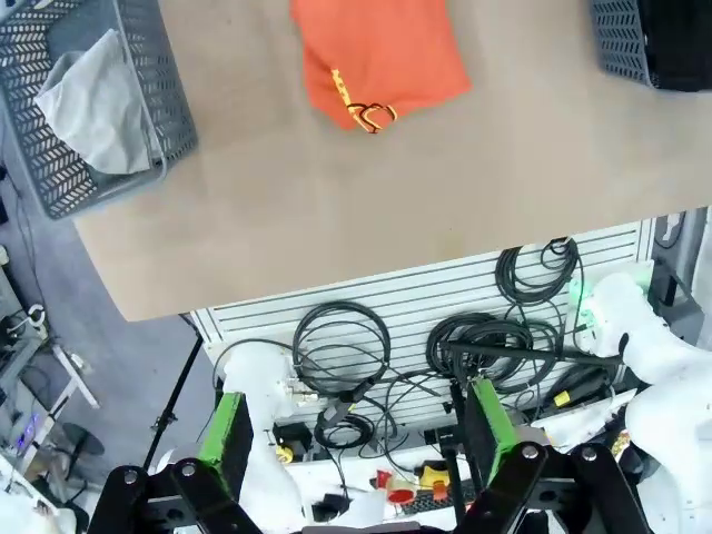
1. What's the camera depth reading for the surface at (690, 316)? Round it.
128 centimetres.
2. Compute the depth difference, the surface at (349, 467) minus the surface at (308, 310). Round it.
17 centimetres.
3. Estimate depth: the surface at (379, 140). Round it.
51 centimetres.
4. The surface at (140, 57) — depth? Round it.
36 centimetres.
